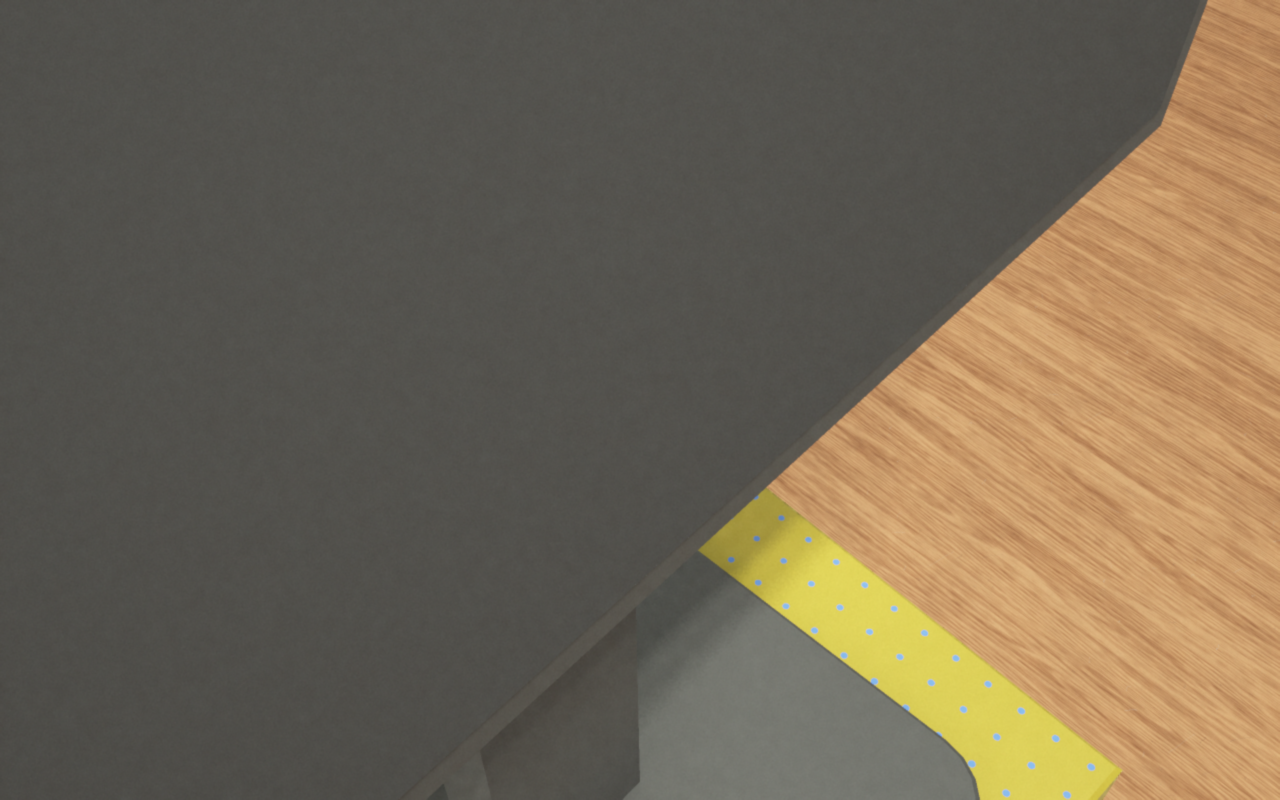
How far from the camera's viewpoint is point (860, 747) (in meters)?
0.415

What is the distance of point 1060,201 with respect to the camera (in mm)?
382

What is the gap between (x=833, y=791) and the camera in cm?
40.5

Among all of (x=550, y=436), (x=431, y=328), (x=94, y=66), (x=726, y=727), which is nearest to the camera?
(x=94, y=66)

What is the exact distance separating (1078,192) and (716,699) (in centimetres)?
20.7

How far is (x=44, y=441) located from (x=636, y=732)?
0.874 feet

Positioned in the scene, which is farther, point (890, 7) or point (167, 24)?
point (890, 7)

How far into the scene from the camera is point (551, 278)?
0.199 m

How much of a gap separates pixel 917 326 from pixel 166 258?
242 millimetres

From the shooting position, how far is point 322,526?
0.617ft

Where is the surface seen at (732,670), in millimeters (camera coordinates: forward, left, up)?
(435, -33, -95)

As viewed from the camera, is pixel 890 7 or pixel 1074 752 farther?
pixel 1074 752

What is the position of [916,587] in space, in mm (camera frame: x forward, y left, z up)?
(1437, -322, -218)

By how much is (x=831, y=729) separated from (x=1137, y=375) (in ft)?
4.513

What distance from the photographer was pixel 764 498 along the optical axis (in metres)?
0.496

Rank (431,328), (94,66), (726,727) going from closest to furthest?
(94,66), (431,328), (726,727)

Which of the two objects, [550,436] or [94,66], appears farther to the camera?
[550,436]

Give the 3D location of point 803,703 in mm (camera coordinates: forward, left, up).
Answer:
(426, -56, -105)

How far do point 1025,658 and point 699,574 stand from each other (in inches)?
40.37

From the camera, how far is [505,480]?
0.221m

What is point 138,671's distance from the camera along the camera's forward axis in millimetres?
174

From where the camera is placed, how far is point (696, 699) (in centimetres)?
42.8

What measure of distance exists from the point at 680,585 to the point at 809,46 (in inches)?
10.72
